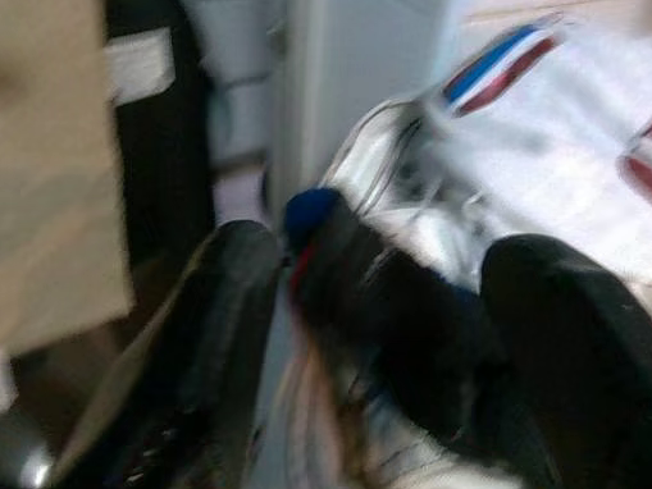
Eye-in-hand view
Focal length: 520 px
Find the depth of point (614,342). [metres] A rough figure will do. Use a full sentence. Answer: Looking through the camera, point (614,342) is about 0.06m away.
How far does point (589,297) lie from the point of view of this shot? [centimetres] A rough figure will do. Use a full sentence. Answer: Relative to the camera, point (589,297) sits at a depth of 7cm.
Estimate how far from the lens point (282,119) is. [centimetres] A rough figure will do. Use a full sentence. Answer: From the viewpoint of this photo, point (282,119) is 44cm away.
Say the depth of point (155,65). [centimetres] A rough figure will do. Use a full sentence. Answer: From the lens, point (155,65) is about 39cm away.
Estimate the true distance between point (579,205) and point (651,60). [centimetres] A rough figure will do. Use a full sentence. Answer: The distance of point (579,205) from point (651,60) is about 7cm.
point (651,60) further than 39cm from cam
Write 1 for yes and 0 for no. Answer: 0
